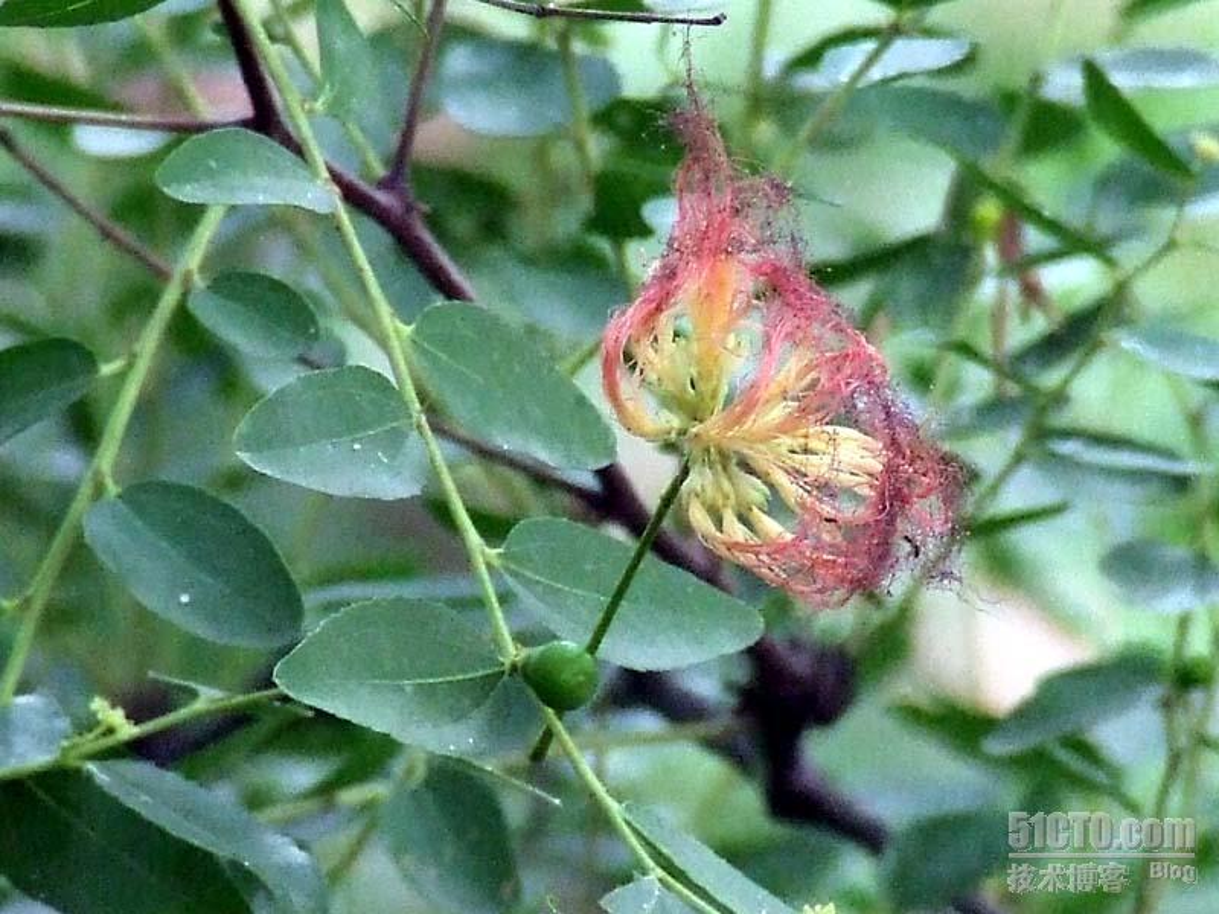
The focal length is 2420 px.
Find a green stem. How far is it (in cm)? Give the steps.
Pixel: (623, 584)
Opposite edges: (532, 760), (687, 462)
Span in pixels = sqrt((687 - 532)^2 + (760 - 462)^2) = 336 px
Actual span ≈ 3.5 cm
Distance from the camera = focal length * actual span / span in pixels = 2420 * 3.5 / 336 = 25.2 cm
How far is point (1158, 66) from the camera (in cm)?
37.6
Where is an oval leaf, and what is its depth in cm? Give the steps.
Pixel: (642, 616)
Opposite edges: (505, 549), (745, 646)
Span in pixels = sqrt((745 - 505)^2 + (646 - 549)^2) = 259 px
Actual span ≈ 3.0 cm
Distance from the camera = focal length * actual span / span in pixels = 2420 * 3.0 / 259 = 28.0 cm
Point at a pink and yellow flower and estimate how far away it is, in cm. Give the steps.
Pixel: (771, 395)
Opposite edges: (680, 116), (867, 587)
Span in pixels = sqrt((867 - 680)^2 + (587 - 116)^2) = 507 px
Actual span ≈ 5.5 cm
Distance from the camera = focal length * actual span / span in pixels = 2420 * 5.5 / 507 = 26.3 cm
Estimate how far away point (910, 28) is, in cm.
35.6
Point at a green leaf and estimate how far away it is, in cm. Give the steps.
Pixel: (406, 675)
Opposite edges: (296, 648), (534, 718)
Span in pixels = sqrt((534 - 296)^2 + (718 - 648)^2) = 248 px
Actual span ≈ 2.6 cm
Distance from the camera = focal length * actual span / span in pixels = 2420 * 2.6 / 248 = 25.4 cm
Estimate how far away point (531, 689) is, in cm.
26.0
